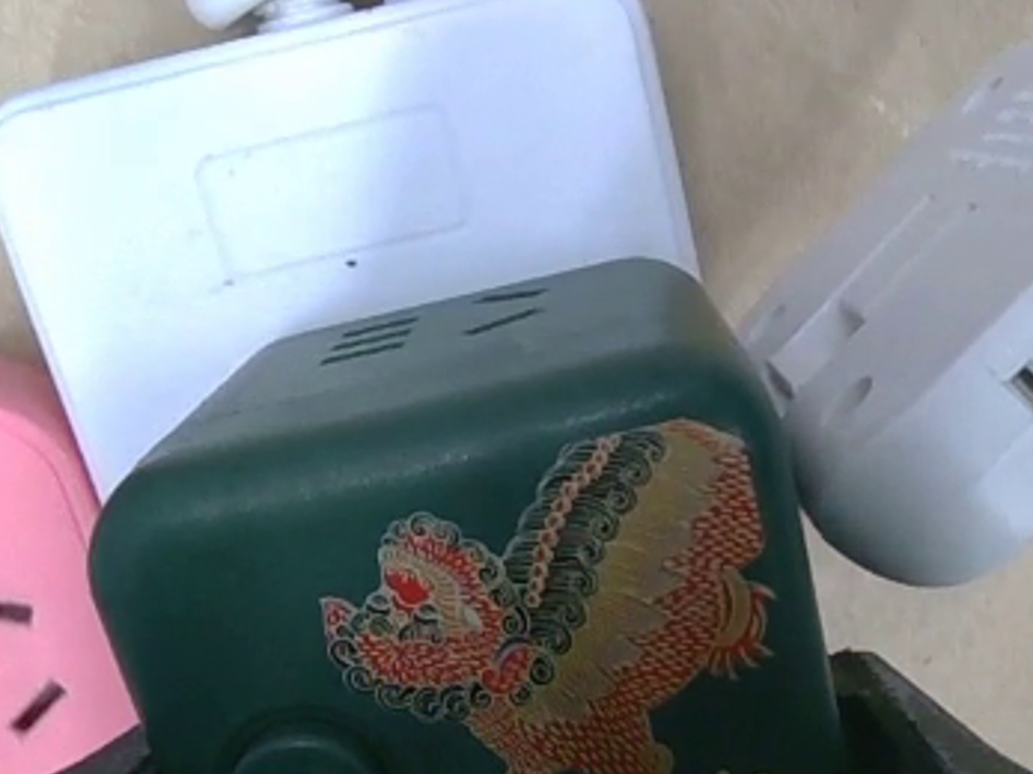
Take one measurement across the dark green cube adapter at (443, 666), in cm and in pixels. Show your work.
True span ≈ 5.4 cm
Endpoints: (150, 732), (809, 585)
Apparent span = √((809 - 150)² + (732 - 585)²) = 675 px
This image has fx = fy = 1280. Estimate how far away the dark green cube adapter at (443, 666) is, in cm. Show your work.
Depth = focal length · true span / apparent span = 1280 · 5.4 / 675 = 10.2 cm
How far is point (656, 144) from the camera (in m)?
0.148
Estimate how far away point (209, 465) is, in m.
0.099
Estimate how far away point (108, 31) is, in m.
0.168
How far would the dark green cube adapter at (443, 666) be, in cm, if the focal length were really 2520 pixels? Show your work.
Depth = focal length · true span / apparent span = 2520 · 5.4 / 675 = 20.2 cm
